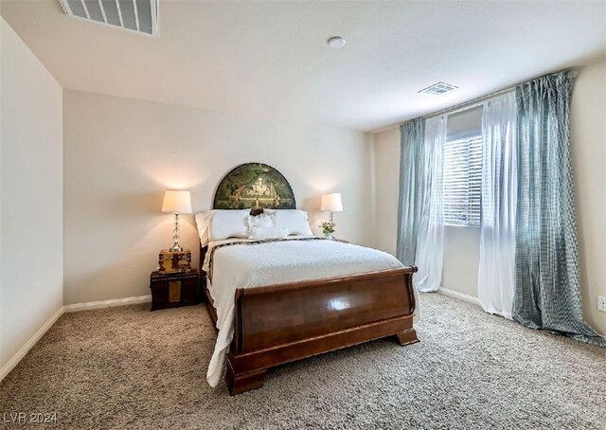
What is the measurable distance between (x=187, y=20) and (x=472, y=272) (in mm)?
3827

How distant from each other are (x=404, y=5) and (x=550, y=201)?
2.22 meters

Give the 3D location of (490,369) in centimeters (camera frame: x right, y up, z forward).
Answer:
(133, -110, 202)

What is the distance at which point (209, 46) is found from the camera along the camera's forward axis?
7.37 ft

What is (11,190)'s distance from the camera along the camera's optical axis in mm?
2055

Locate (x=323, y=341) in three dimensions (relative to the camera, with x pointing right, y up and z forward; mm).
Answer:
(147, -910, 2047)

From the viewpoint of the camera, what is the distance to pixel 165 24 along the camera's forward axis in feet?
6.47

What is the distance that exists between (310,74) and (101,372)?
2.94 m

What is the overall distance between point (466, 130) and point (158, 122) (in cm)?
379

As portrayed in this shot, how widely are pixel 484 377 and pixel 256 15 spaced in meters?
2.87

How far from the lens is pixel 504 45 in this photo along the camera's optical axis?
222 centimetres

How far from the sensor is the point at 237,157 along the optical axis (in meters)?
3.90

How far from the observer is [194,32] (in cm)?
207

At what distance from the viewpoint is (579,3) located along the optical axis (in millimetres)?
1760

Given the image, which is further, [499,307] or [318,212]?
[318,212]

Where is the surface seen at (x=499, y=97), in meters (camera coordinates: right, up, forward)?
(2.16, 1.30, 3.13)

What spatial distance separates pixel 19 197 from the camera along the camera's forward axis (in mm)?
2156

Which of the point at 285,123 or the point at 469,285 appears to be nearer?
the point at 469,285

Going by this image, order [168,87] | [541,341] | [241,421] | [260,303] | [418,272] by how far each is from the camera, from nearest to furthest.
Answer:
[241,421]
[260,303]
[541,341]
[168,87]
[418,272]

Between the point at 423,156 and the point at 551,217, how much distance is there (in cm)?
170

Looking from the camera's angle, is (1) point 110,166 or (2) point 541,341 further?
(1) point 110,166

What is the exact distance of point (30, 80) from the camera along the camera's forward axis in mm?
2346

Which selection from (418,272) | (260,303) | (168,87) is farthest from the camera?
(418,272)
